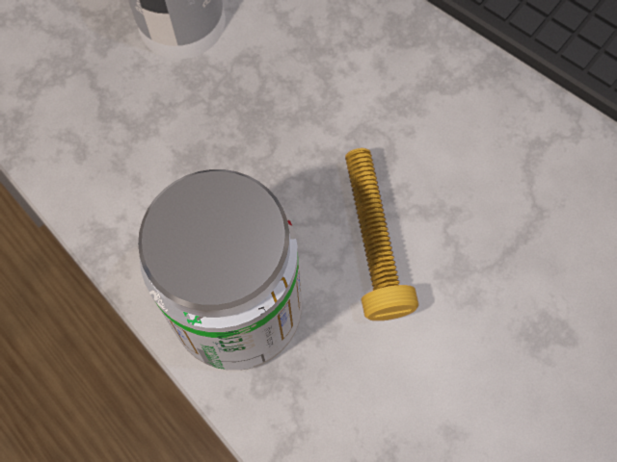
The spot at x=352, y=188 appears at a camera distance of 50.2 cm.
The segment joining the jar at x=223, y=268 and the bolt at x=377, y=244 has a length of 12.8 cm.
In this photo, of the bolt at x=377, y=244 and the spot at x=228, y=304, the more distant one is the bolt at x=377, y=244.
